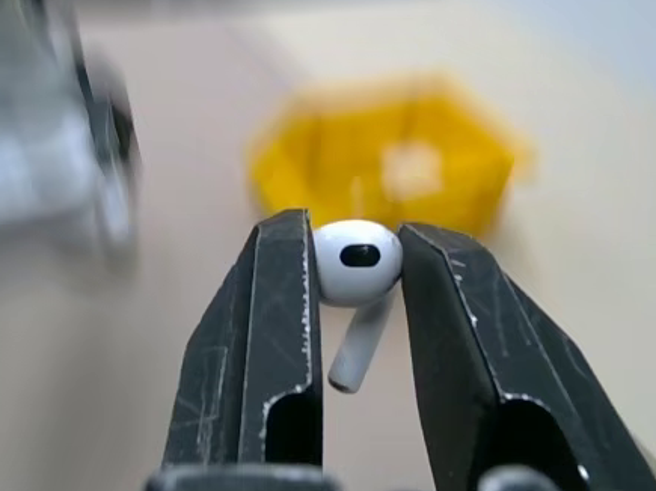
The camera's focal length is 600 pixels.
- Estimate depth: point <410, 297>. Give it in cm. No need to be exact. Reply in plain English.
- The depth of point <410, 297> is 9 centimetres.
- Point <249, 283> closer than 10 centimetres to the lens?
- Yes
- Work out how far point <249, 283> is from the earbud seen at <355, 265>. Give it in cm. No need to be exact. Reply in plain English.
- The distance from point <249, 283> to the earbud seen at <355, 265> is 3 centimetres.
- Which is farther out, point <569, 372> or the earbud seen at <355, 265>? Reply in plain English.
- From the camera's viewpoint, the farther of point <569, 372> and the earbud seen at <355, 265> is the earbud seen at <355, 265>.
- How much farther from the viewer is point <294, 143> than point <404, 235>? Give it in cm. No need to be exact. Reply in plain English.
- How much farther point <294, 143> is than point <404, 235> from the camera: 31 centimetres.
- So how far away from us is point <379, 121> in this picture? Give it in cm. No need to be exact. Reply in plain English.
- The depth of point <379, 121> is 43 centimetres.
